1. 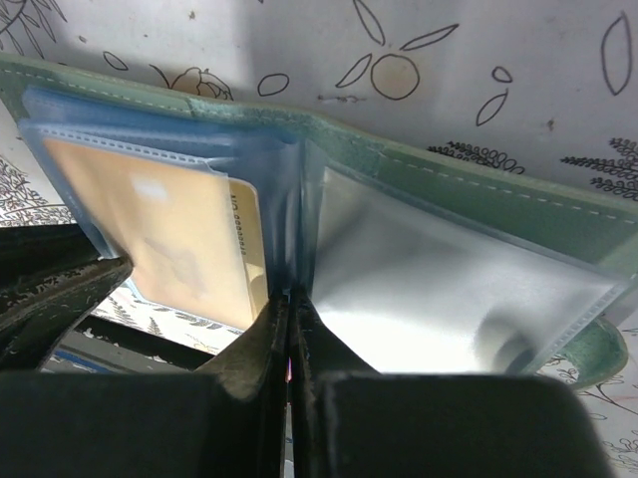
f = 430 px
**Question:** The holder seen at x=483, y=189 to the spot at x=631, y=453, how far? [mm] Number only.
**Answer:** 144

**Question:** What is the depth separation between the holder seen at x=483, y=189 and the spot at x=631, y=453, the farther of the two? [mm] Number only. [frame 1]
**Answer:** 76

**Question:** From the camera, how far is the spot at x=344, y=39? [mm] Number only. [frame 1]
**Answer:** 80

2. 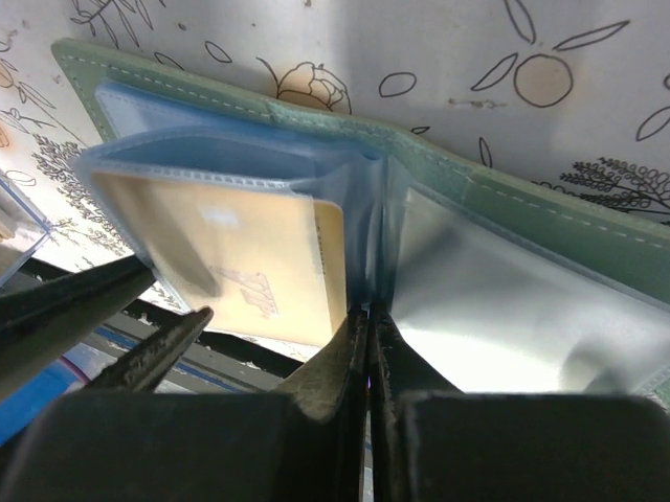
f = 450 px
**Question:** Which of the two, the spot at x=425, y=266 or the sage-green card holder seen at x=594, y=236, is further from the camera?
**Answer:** spot at x=425, y=266

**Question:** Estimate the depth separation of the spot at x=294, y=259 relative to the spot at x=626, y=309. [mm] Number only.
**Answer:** 21

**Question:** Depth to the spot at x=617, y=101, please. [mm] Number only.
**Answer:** 67

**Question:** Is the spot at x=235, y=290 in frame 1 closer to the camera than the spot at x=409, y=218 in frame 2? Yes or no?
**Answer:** No.

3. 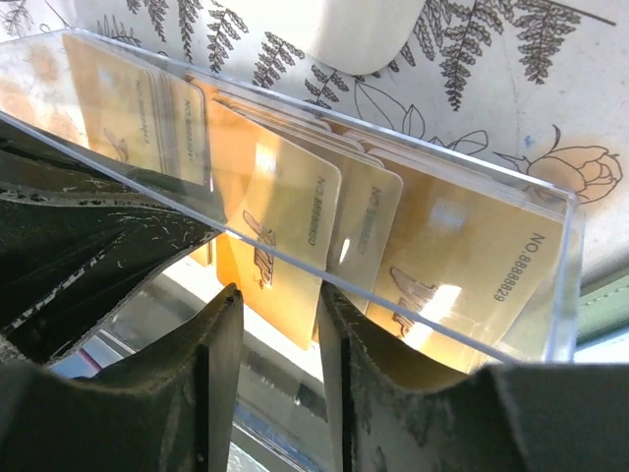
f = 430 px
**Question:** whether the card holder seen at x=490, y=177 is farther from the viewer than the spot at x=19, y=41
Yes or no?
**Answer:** No.

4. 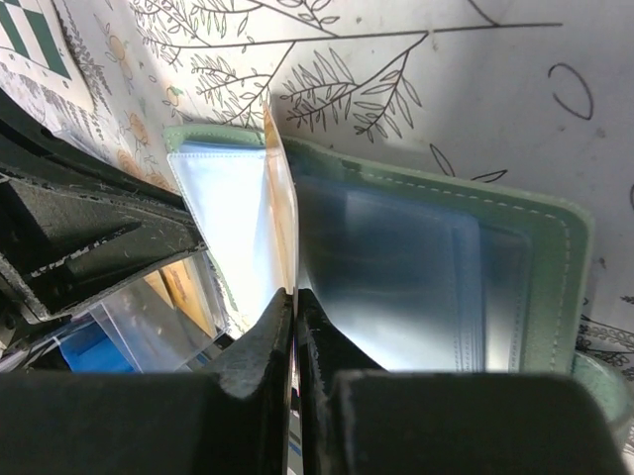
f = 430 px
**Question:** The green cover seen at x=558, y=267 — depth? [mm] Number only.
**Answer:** 92

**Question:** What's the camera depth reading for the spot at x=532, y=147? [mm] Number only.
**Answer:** 84

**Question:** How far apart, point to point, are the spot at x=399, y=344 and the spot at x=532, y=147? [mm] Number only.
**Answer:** 83

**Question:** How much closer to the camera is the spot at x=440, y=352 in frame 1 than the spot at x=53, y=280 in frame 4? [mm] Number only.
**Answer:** 45

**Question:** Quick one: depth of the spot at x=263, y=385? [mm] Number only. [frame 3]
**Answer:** 258

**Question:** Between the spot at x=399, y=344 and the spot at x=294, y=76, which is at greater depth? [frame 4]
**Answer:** spot at x=399, y=344

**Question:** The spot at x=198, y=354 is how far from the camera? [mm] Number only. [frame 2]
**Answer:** 292

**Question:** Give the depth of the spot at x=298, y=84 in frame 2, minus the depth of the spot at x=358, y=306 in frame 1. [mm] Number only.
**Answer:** -35

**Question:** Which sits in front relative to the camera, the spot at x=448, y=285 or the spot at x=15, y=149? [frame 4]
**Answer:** spot at x=448, y=285

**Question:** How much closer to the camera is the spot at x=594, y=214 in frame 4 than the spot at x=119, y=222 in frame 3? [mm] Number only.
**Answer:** 40

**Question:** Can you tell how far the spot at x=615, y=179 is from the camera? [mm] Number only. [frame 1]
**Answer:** 86

